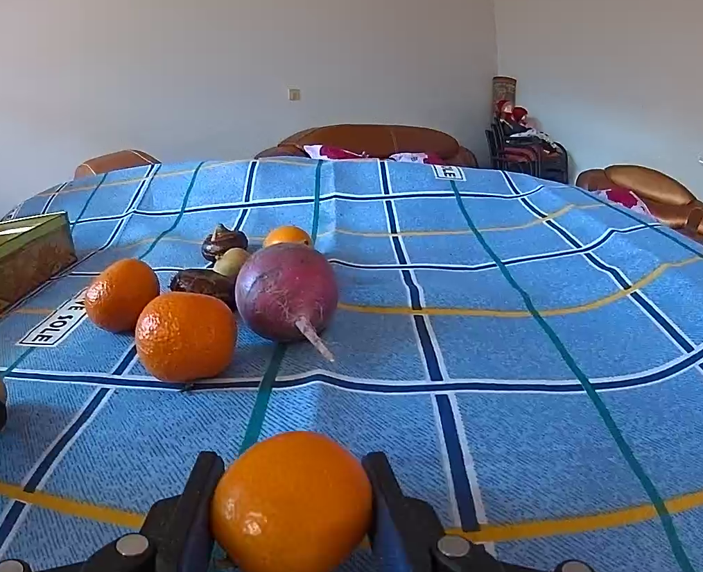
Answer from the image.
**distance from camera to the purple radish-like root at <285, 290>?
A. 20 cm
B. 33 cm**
A.

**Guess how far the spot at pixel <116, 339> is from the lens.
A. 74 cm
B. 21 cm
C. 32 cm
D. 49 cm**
B.

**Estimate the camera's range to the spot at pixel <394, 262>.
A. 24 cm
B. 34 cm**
B.

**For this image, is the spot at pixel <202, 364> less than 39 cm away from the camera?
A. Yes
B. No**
A.

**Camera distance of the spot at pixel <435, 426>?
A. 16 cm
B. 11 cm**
A.

